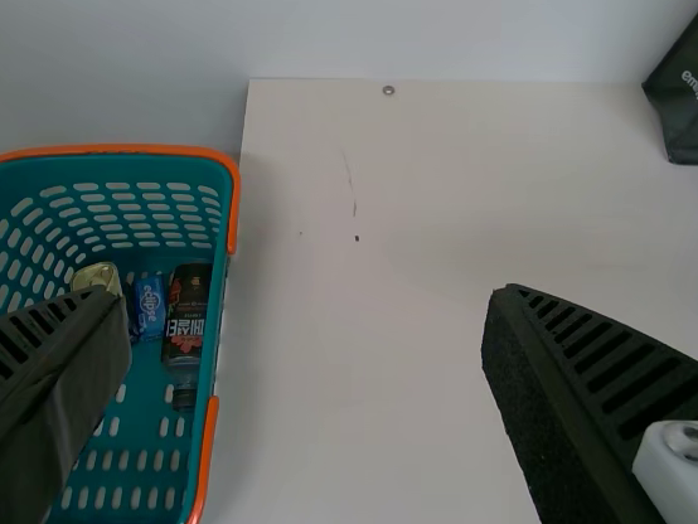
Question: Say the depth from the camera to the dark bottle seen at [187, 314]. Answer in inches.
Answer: 21.2

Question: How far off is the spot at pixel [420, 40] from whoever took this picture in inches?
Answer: 21.8

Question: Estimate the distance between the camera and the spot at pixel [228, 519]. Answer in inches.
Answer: 15.3

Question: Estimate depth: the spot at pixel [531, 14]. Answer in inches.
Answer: 20.7

